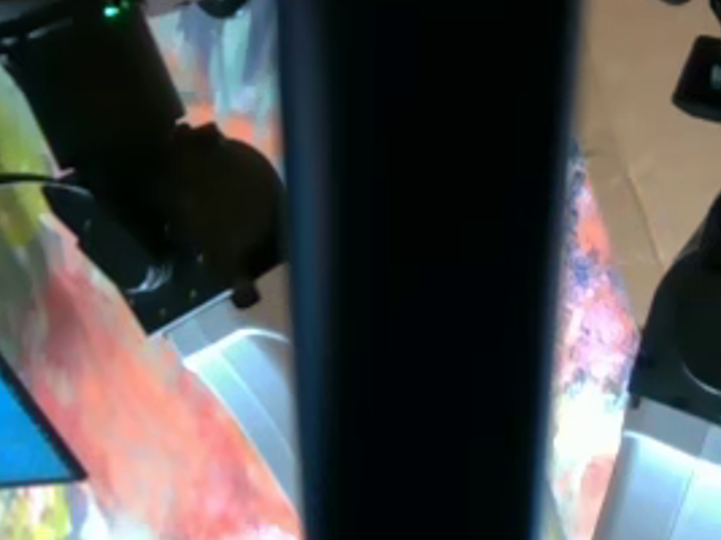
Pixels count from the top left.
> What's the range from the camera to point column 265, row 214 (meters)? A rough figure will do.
The camera is 0.39 meters from point column 265, row 214.
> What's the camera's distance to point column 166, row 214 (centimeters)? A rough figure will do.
Roughly 37 centimeters from the viewpoint.
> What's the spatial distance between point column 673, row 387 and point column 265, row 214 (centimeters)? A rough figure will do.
~20 centimeters
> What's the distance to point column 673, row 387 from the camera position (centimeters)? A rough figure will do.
27 centimeters, roughly.
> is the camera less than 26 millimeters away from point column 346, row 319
No
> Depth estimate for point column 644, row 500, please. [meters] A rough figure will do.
Looks like 0.30 meters.
